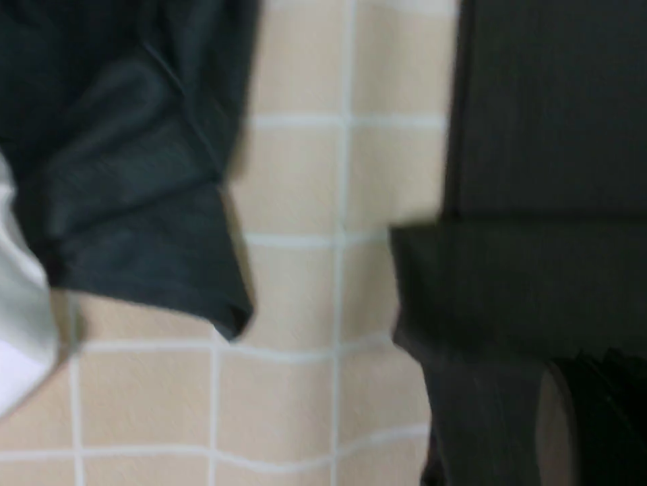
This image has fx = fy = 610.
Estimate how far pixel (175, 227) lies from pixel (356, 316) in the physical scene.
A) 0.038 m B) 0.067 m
B
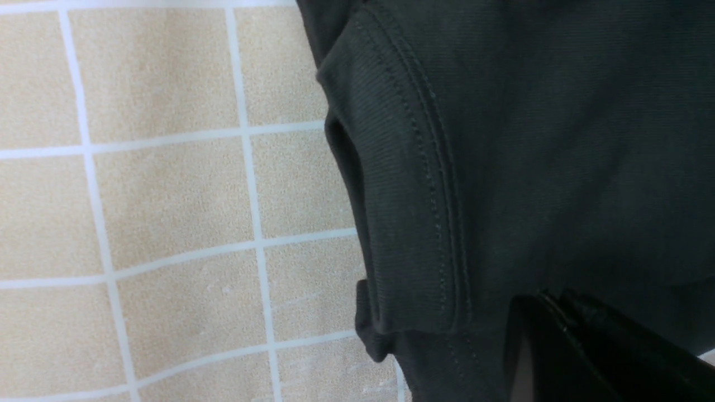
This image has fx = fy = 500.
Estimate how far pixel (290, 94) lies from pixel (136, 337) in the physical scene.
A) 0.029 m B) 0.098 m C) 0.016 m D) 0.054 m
B
